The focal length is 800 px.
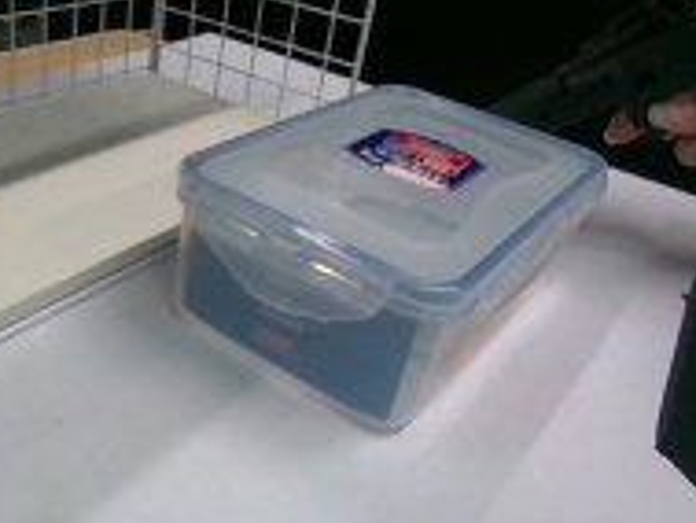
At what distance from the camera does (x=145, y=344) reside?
0.314 metres

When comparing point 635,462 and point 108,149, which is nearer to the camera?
point 635,462

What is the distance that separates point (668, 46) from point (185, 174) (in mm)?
237

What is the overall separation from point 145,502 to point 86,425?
4.0 centimetres

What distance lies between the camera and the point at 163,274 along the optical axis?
360mm

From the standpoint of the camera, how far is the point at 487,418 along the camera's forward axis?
0.326m

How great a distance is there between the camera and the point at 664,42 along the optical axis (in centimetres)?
39.9

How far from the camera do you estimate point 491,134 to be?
40.1cm

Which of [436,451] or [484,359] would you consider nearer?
[436,451]

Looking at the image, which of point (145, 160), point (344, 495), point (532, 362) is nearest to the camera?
point (344, 495)

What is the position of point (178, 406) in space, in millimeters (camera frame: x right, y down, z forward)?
(-62, 53, 287)

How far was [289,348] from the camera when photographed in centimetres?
30.6

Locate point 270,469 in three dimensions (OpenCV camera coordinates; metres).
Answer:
(-0.027, 0.071, 0.272)

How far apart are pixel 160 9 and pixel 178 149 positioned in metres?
0.152

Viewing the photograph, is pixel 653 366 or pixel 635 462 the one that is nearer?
pixel 635 462

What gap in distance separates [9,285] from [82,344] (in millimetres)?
39

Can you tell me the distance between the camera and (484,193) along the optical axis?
338 millimetres

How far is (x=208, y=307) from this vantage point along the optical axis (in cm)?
31.9

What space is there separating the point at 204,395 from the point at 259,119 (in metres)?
0.262

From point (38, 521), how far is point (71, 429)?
0.041 meters

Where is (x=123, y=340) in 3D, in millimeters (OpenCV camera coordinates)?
(-91, 32, 312)

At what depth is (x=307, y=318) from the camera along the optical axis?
0.964 ft

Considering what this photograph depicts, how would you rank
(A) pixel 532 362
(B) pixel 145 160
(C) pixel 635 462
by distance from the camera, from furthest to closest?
1. (B) pixel 145 160
2. (A) pixel 532 362
3. (C) pixel 635 462
